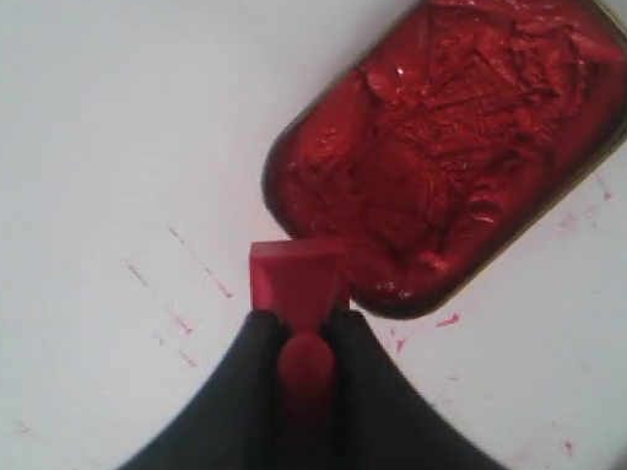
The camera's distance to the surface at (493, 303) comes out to 240 millimeters.
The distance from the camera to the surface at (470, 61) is 220 millimeters.
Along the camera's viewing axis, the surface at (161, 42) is 233 millimeters out.
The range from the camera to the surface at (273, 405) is 99 millimeters.
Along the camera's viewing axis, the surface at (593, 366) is 242 millimeters out.
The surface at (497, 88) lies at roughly 224 millimeters from the camera.
